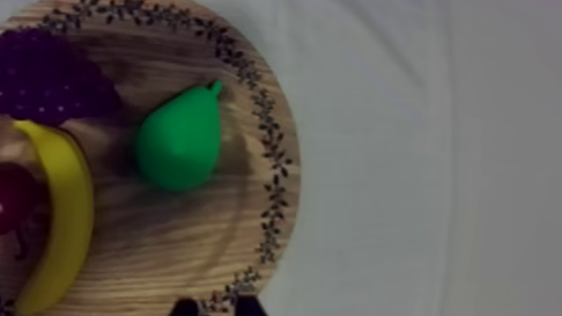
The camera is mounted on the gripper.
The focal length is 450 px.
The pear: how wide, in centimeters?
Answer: The span of the pear from edge to edge is 6.2 cm.
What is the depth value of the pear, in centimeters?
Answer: The camera sees the pear at a depth of 32.5 cm.
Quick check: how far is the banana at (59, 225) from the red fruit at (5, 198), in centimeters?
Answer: A string stretched from the banana to the red fruit would measure 4.6 cm.
